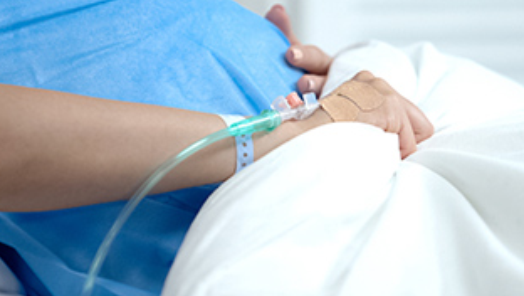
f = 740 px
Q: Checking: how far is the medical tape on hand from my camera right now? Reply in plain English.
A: I'd say 513 millimetres.
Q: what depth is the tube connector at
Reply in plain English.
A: 481 millimetres, roughly.
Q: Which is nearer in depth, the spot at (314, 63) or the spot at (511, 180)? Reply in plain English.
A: The spot at (511, 180) is nearer.
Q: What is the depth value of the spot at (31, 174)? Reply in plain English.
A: Approximately 407 millimetres.
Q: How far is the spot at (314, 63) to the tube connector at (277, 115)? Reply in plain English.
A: It comes to 165 millimetres.
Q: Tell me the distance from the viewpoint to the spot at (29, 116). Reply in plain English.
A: The spot at (29, 116) sits about 407 millimetres away.
